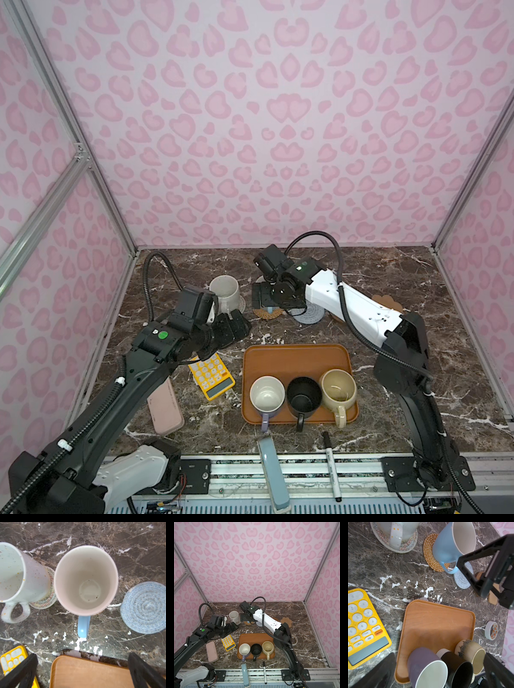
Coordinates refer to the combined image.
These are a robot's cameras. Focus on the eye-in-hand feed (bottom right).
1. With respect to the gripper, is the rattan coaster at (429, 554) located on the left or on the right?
left
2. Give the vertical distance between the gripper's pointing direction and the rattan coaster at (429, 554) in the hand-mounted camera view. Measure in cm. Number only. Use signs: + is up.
+8.8
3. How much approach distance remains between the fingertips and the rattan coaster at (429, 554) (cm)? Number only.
25.4
